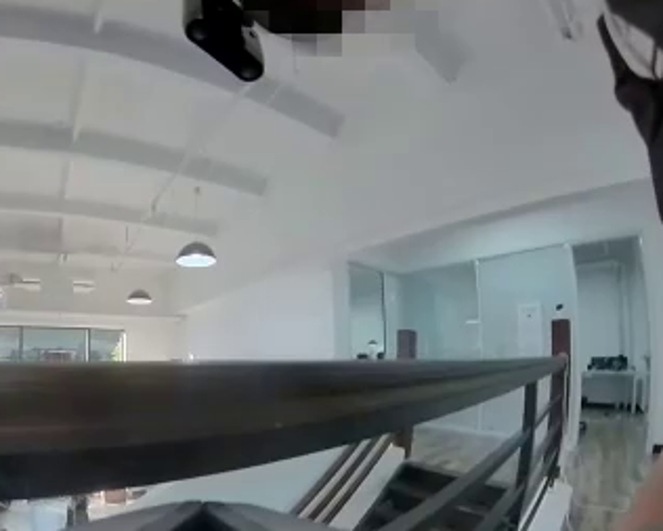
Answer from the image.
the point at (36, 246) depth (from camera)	335.7 centimeters.
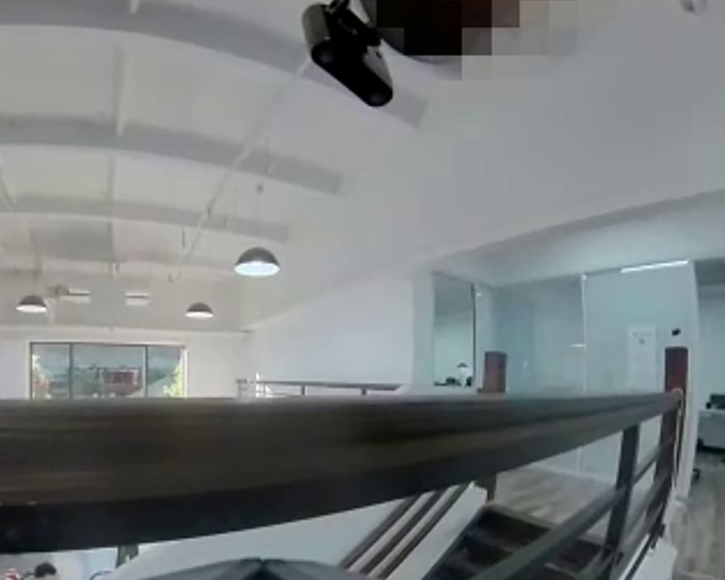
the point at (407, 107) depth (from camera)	290.1 centimeters.
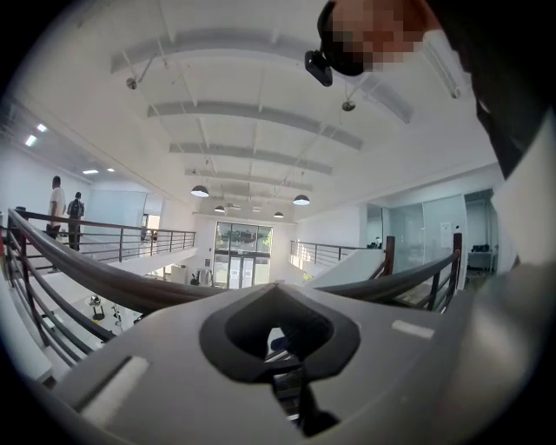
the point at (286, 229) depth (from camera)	592.7 centimeters.
